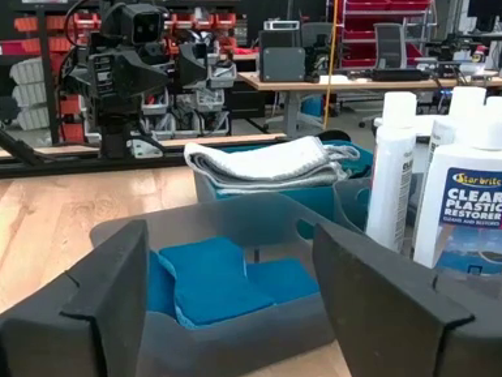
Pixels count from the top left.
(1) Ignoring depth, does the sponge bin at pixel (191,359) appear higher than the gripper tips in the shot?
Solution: no
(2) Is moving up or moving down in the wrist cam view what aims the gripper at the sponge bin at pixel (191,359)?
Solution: down
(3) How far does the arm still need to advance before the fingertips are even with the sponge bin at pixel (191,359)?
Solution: 4.6 in
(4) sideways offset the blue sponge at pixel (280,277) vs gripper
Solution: right 2.3 in
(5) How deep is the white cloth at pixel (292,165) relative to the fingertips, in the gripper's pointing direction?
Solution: 15.5 in
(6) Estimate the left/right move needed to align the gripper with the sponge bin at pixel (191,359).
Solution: left 0.6 in
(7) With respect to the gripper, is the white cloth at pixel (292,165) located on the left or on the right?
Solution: right
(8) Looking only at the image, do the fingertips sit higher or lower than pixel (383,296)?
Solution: higher
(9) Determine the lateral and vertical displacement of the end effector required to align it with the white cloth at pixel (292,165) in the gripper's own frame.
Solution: right 4.2 in, down 4.9 in
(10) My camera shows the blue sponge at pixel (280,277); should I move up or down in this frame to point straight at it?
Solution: down
